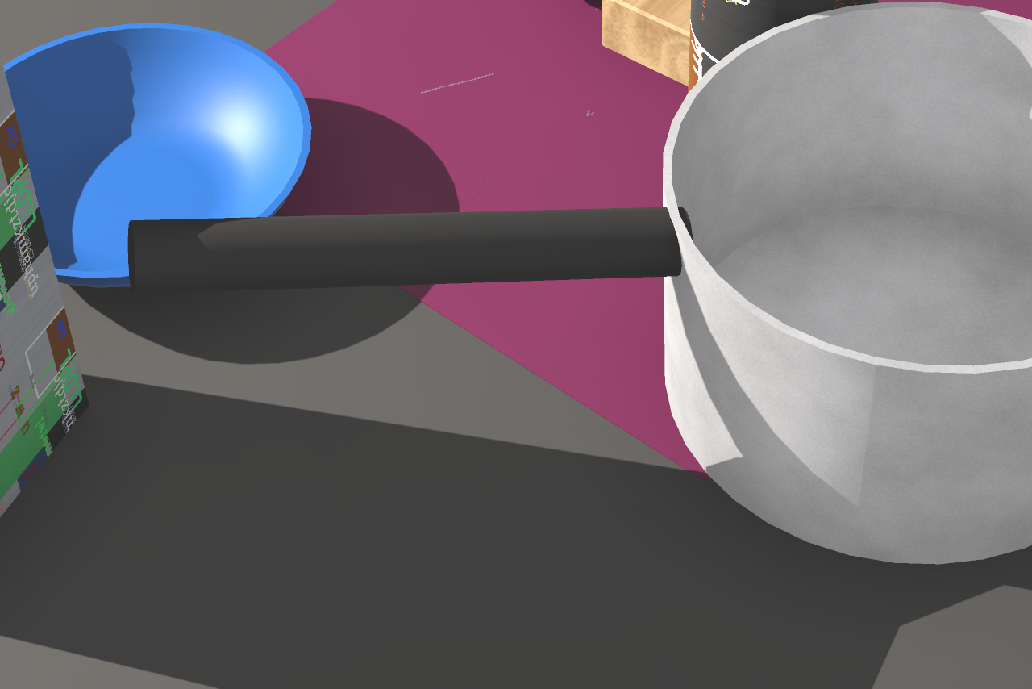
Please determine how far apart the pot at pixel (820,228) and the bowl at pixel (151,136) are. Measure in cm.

25.8

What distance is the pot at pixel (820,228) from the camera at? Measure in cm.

83.9

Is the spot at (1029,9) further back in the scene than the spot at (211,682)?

Yes.

